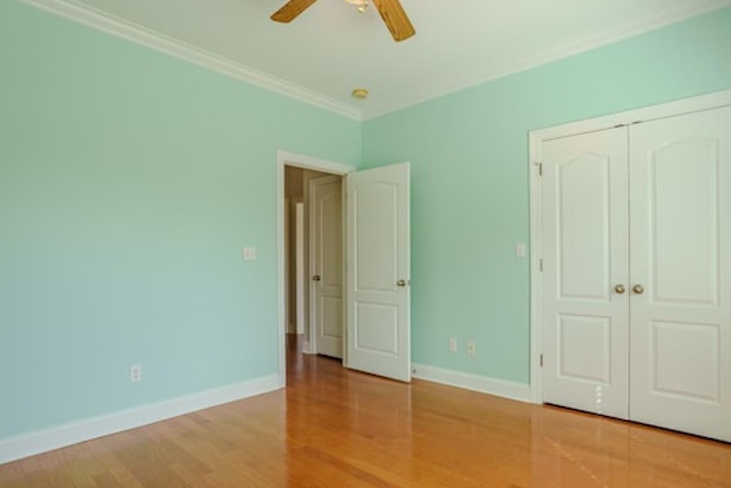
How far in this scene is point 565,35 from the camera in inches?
114

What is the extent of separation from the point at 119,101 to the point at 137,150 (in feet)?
1.08

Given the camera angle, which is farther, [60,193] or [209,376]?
[209,376]

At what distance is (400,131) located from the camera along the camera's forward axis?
165 inches

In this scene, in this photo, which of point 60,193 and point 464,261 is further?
point 464,261

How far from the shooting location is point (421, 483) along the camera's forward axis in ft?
6.78

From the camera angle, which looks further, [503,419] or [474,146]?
[474,146]

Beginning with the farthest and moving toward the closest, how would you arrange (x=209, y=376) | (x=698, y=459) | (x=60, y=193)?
(x=209, y=376), (x=60, y=193), (x=698, y=459)

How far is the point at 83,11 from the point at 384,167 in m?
2.49

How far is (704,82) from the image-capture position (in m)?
2.48

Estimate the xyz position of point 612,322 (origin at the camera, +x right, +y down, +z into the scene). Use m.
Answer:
(1.77, 0.56, 2.81)

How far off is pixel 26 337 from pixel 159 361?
0.79 meters

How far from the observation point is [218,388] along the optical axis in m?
3.33

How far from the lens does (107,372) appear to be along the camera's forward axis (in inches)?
110

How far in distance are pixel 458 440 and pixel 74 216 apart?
283 centimetres

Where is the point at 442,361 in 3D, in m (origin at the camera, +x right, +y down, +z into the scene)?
(0.73, 1.10, 3.77)

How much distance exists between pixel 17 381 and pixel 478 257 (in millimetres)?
3257

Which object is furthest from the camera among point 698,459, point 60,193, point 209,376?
point 209,376

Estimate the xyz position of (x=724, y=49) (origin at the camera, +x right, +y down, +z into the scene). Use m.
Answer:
(2.20, -1.18, 2.42)

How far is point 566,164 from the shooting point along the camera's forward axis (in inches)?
120

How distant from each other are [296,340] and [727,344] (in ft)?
16.4

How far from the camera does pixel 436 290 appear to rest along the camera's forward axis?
3833 millimetres

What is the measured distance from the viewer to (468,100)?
363 centimetres
